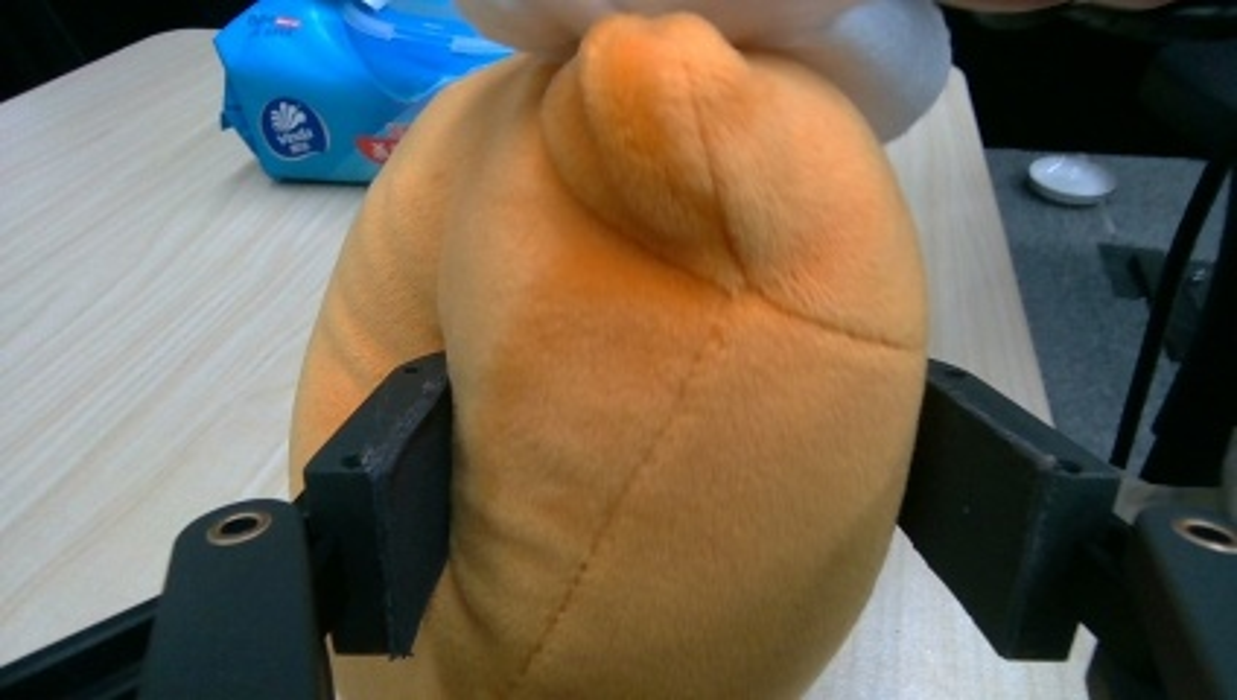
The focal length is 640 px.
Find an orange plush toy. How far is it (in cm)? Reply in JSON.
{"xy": [643, 395], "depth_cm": 6.9}
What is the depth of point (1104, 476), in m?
0.07
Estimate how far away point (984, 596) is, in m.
0.07
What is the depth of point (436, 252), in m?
0.09
